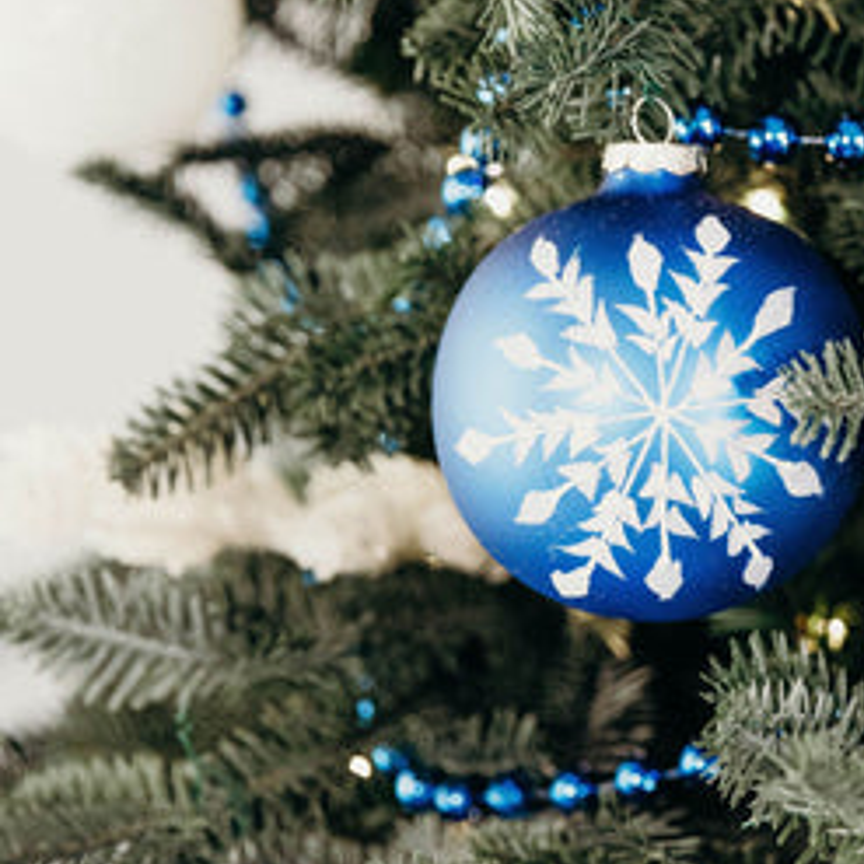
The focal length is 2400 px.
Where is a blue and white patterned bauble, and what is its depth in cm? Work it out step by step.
Position in the image: (641, 397)
Edge pixels: (638, 617), (645, 145)
Span in the image = √((645 - 638)² + (617 - 145)²) = 472 px
Real span ≈ 9.4 cm
Depth = focal length × real span / span in the image = 2400 × 9.4 / 472 = 47.8 cm
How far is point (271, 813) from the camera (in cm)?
61.7
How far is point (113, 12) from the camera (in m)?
0.61
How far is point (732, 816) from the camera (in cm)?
59.3
